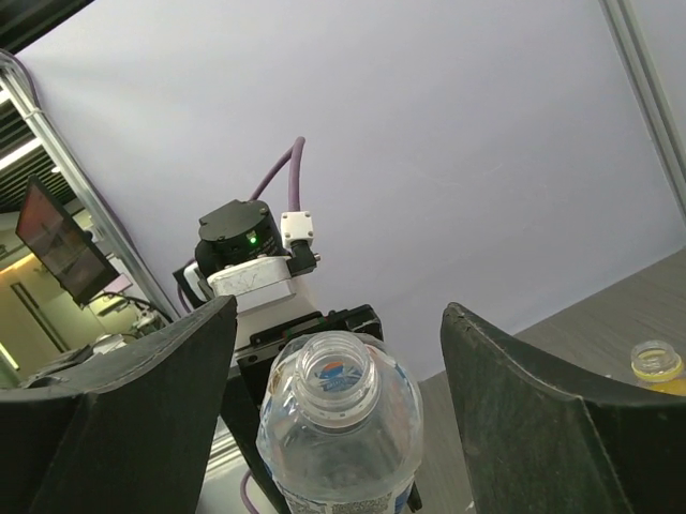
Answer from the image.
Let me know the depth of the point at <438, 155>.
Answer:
81 cm
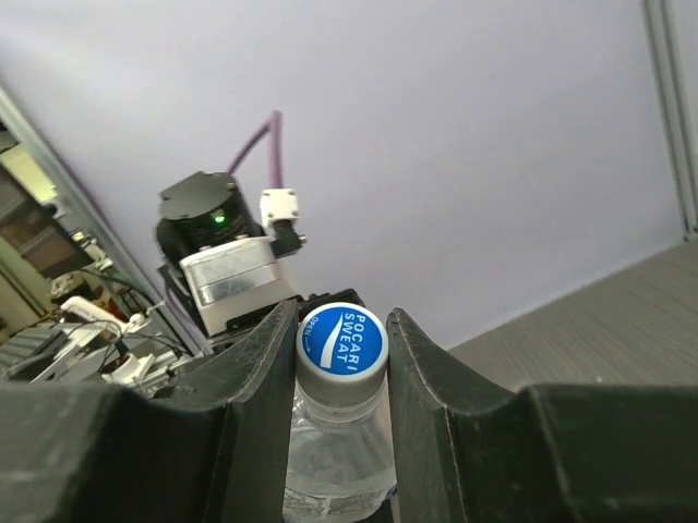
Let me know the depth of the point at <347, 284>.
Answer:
85 cm
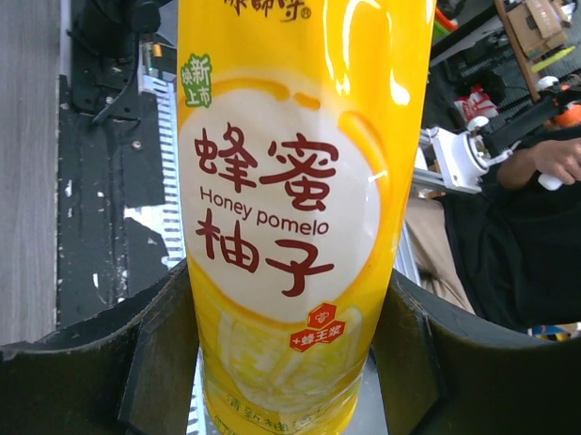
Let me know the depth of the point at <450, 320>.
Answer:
8 cm
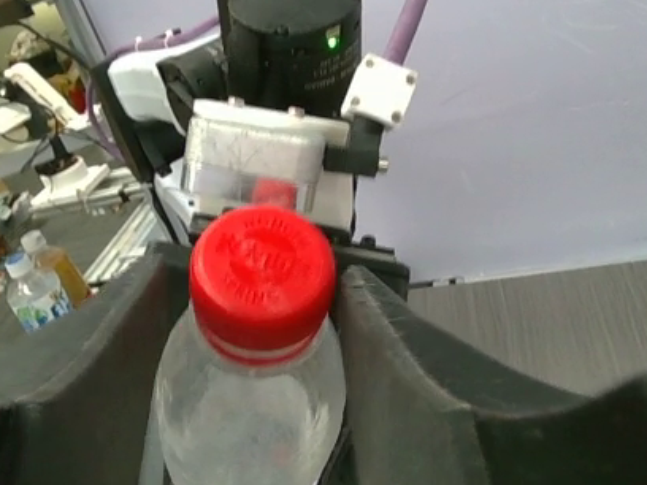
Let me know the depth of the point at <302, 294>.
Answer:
12 cm
